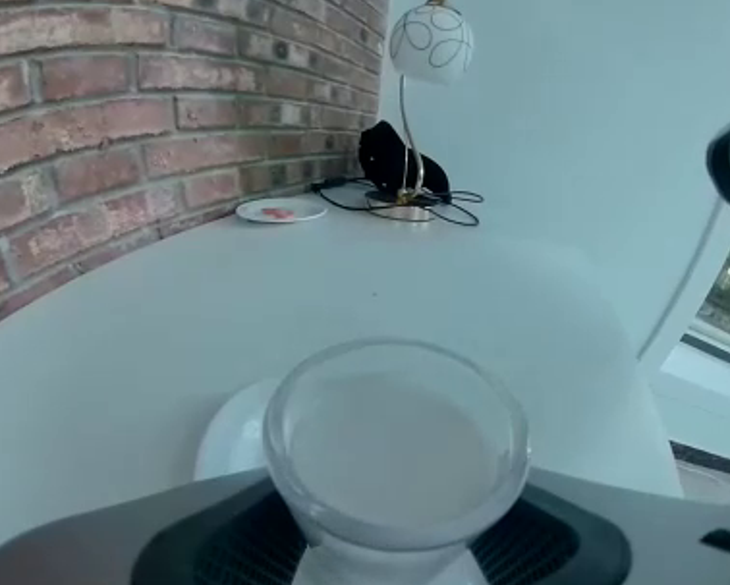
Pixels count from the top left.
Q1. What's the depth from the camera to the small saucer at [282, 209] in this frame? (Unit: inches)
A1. approx. 19.6 inches

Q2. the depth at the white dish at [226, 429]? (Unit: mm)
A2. approx. 128 millimetres

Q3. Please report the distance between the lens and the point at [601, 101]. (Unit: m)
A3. approx. 0.545 metres

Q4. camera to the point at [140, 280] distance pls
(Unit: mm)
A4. approx. 280 millimetres

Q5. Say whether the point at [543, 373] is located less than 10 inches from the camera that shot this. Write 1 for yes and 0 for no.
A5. 1

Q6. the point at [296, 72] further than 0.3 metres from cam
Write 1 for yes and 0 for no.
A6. 1

